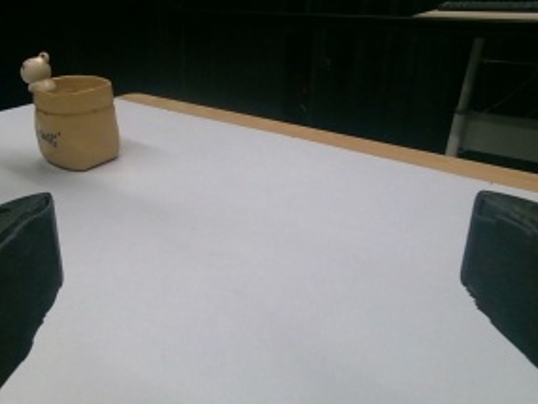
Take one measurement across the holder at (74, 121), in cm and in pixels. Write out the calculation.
True size ≈ 7.7 cm
Edges: (34, 119), (112, 100)
Apparent size = √((112 - 34)² + (119 - 100)²) = 80 px
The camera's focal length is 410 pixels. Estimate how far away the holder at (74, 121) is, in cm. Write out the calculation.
Distance from the camera = focal length · true size / apparent size = 410 · 7.7 / 80 = 39.5 cm
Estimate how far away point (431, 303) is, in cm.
22.9
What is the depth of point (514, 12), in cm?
119.5
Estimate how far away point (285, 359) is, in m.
0.196
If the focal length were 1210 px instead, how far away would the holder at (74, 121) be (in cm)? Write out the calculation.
Distance from the camera = focal length · true size / apparent size = 1210 · 7.7 / 80 = 116.5 cm
